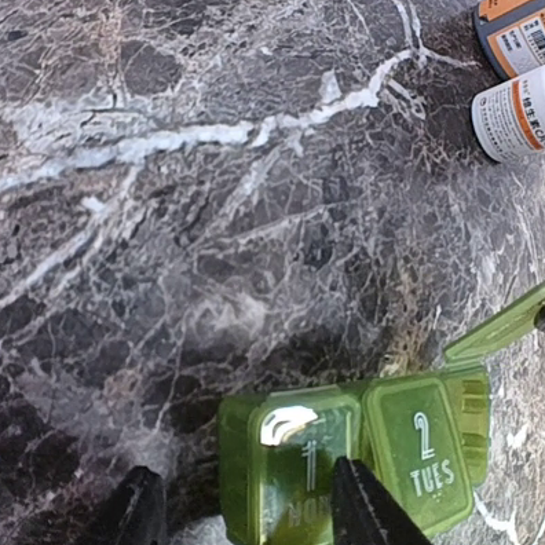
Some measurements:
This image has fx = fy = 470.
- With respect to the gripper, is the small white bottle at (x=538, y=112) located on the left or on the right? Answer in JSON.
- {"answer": "right"}
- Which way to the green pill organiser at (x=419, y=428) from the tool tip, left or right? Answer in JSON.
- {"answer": "right"}
